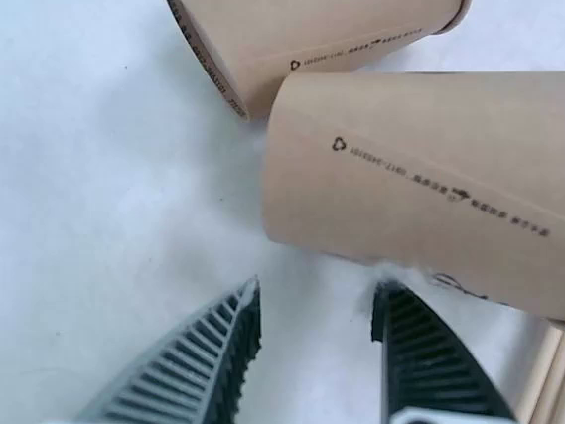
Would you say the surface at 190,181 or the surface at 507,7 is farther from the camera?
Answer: My answer is the surface at 507,7.
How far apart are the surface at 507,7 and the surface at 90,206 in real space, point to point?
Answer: Estimated: 17.8 cm.
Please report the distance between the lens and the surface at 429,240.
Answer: The camera is 10.5 cm from the surface at 429,240.
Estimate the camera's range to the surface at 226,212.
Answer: The depth is 15.4 cm.
